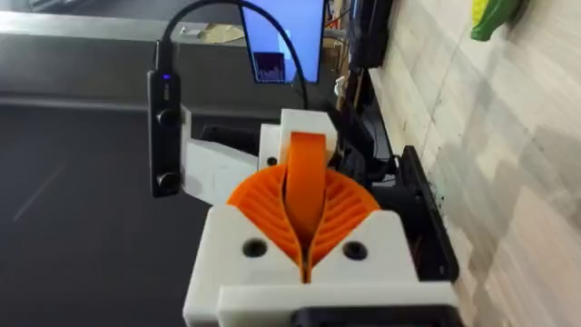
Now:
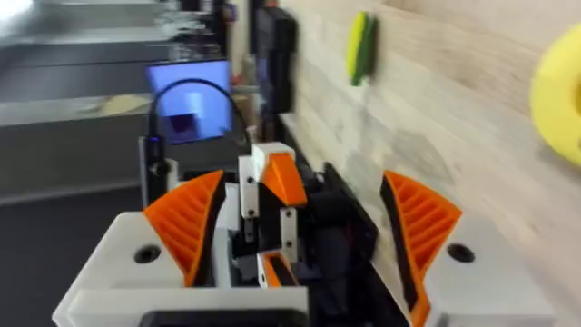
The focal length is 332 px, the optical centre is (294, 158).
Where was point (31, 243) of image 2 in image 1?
[131, 150]
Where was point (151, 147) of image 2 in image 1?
[160, 87]
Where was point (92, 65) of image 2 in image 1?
out of view
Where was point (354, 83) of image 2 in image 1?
[479, 35]
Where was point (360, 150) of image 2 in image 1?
[462, 144]
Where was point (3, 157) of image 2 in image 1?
[119, 69]
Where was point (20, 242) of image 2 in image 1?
[123, 147]
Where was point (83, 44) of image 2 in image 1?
out of view
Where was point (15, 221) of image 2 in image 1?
[122, 127]
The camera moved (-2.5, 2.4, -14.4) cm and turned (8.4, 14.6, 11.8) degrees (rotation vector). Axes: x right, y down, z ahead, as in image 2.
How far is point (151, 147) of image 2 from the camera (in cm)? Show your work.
Match in image 1: (160, 87)
Lens distortion: small
Without the rotation = (160, 87) rotated by (-8.4, -14.6, -11.8) degrees = (42, 172)
Disparity in x = 42 − 151 = -109 px
Pixels from centre = 42 − 294 = -252 px
Depth = (focal length × move right − pixels from centre × move ahead) ÷ disparity = (332 × (-2.5) − (-252) × (-14.4)) ÷ (-109) = (-830 − 3628.8) ÷ (-109) = -4458.8 ÷ (-109) = 40.9 cm
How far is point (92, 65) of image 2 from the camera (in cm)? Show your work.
Match in image 1: out of view, so can't triangulate
Estimated depth ≈ 373.7 cm
